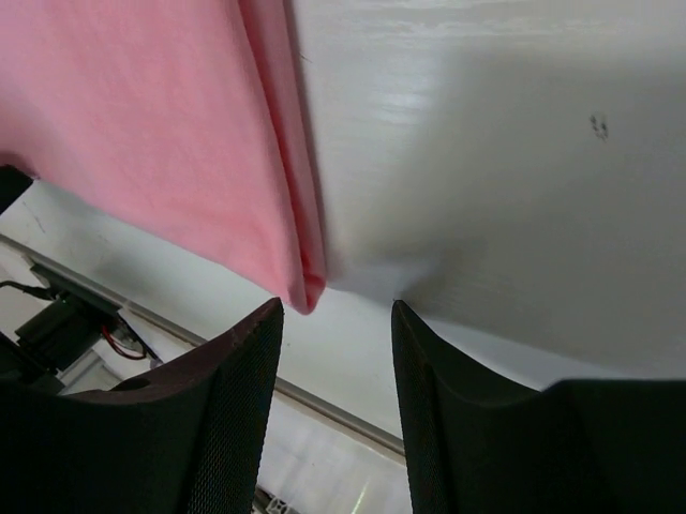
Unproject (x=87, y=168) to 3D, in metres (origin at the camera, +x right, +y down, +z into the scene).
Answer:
(-0.130, -0.042, 0.204)

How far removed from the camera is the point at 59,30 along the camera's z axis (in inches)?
5.65

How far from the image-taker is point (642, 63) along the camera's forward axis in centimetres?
7.0

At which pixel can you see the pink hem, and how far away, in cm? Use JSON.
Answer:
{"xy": [140, 129], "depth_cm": 15.5}

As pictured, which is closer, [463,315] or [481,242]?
[481,242]

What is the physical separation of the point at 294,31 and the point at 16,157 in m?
0.24

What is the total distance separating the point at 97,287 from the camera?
400mm

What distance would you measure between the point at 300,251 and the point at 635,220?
10.2cm

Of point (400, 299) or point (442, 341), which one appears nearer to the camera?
point (442, 341)

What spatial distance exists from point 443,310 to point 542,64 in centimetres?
8.4

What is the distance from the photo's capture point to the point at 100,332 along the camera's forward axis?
45.3 centimetres

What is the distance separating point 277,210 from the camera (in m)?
0.14

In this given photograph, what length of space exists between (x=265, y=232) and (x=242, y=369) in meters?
0.06

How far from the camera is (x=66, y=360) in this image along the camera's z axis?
425mm

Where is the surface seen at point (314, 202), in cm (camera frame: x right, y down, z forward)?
(-1.2, -1.7, 13.8)

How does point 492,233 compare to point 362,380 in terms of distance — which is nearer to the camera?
point 492,233

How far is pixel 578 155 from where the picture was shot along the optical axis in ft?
0.28

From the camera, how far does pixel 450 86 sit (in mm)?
90
